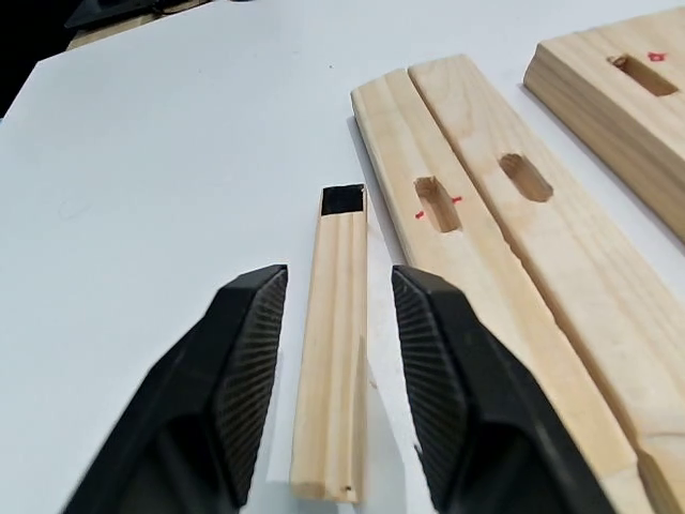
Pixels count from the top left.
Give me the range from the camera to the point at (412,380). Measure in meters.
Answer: 0.08m
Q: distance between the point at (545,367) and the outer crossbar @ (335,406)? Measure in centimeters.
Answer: 7cm
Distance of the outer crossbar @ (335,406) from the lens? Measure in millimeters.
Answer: 113mm
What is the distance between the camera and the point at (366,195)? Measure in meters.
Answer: 0.17m
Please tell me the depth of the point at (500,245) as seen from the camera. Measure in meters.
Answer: 0.13m
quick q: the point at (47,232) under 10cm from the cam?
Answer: no
